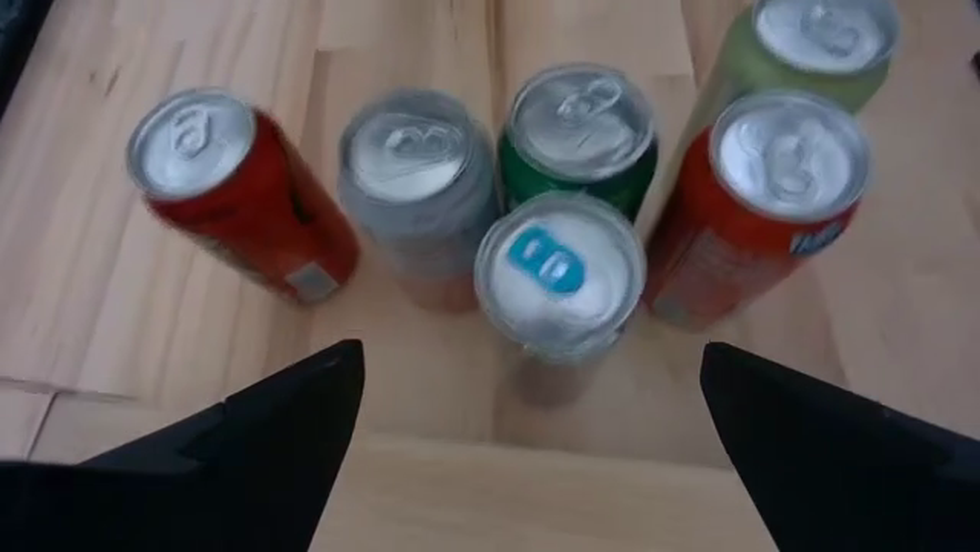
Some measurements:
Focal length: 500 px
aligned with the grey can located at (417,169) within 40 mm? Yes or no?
No.
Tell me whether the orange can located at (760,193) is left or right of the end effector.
Right.
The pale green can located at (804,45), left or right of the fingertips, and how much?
115 mm to the right.
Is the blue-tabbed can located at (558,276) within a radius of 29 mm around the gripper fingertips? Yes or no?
No.
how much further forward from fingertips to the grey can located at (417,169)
About 99 mm.
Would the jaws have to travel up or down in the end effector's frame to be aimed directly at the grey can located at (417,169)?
Up.
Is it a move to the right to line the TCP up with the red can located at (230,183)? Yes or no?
No.
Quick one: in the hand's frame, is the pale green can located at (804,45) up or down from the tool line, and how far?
77 mm up.
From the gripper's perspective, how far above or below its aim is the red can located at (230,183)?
25 mm up.
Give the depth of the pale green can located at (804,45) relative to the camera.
About 198 mm.
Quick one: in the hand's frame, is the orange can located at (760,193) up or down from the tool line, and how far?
25 mm up.
